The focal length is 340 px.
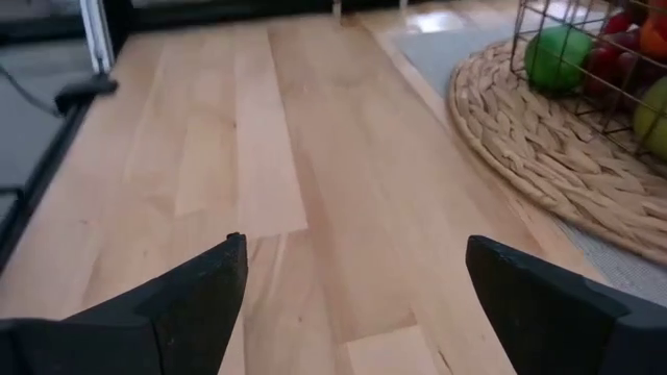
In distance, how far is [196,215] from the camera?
0.239m

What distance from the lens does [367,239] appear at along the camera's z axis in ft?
0.721

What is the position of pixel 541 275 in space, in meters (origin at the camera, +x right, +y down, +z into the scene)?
(0.047, 0.019, 0.076)

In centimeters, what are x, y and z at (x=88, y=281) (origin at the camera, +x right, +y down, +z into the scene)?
(-14.8, 5.6, 20.4)

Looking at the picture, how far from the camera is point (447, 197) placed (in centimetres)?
24.3

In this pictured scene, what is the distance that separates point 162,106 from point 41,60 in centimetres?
24.1

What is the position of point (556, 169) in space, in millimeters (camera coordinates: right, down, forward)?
(164, -15, 244)

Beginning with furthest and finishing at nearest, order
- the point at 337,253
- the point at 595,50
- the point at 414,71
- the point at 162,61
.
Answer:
the point at 162,61
the point at 414,71
the point at 595,50
the point at 337,253

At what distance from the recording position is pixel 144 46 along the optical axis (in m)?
0.456

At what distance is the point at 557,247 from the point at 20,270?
1.110 feet

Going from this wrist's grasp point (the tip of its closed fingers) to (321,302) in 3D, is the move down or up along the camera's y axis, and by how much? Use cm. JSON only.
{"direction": "down", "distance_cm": 4.5}

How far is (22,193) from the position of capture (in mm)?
261

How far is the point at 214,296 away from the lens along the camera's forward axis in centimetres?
8.0

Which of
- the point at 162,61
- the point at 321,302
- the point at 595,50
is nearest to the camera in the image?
the point at 321,302

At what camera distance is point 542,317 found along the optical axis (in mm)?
75

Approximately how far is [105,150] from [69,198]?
5.8cm

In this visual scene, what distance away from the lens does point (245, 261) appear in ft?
0.335

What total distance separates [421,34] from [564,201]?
12.37 inches

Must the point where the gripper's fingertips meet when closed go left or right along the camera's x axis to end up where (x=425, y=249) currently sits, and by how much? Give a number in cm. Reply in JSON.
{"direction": "right", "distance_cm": 4.9}

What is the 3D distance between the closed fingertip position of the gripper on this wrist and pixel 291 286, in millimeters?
102

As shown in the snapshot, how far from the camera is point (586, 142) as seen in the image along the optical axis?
26.4 centimetres

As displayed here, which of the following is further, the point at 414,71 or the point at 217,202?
the point at 414,71

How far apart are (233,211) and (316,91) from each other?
175mm

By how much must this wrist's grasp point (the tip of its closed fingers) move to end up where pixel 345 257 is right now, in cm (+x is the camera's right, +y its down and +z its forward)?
(-0.2, 2.4, 10.1)

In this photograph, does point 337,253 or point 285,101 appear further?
point 285,101

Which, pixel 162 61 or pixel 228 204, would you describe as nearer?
pixel 228 204

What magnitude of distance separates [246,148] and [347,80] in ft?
0.476
